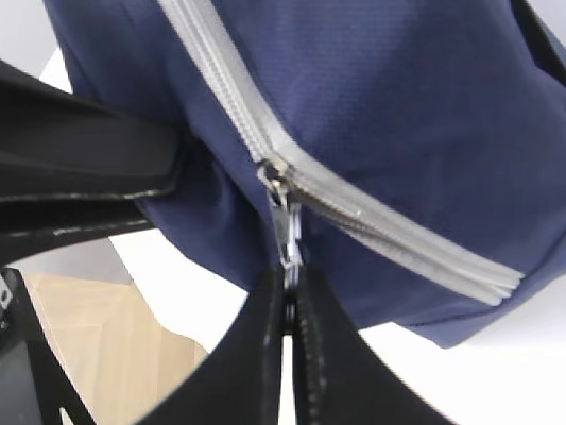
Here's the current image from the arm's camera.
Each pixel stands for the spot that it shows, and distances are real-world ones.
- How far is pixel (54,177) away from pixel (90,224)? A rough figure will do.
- 3 centimeters
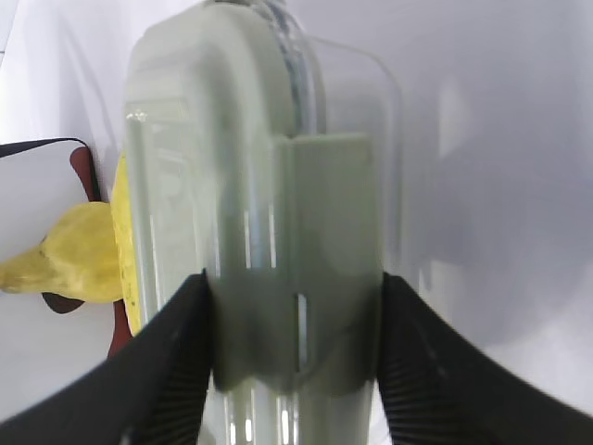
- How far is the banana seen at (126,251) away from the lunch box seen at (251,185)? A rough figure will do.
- 18 centimeters
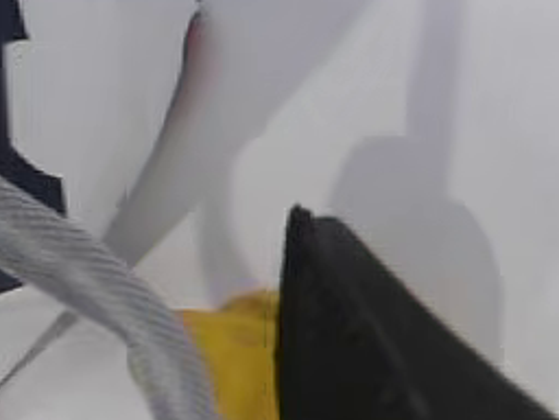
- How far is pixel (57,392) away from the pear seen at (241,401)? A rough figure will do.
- 12 centimeters
